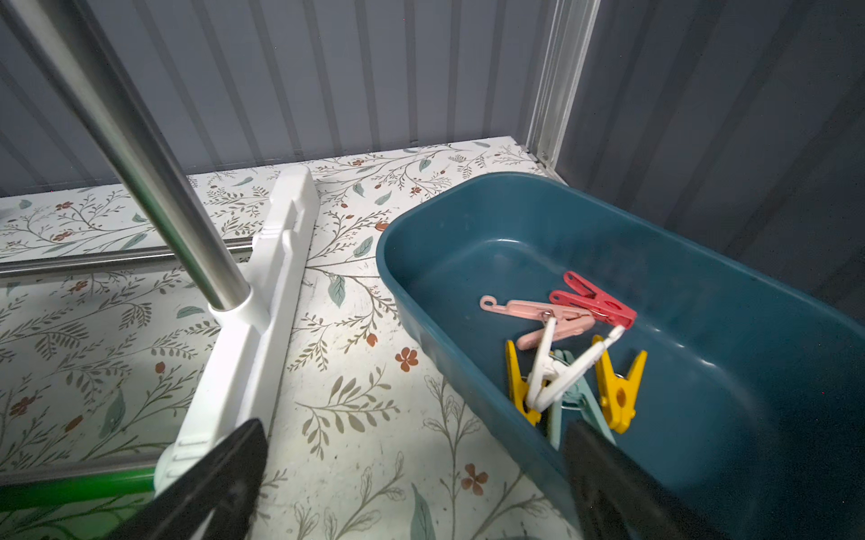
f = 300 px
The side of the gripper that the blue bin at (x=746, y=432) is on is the right.
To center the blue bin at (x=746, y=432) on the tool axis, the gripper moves 183mm right and 67mm down.
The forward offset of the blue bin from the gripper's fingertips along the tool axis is 52mm.
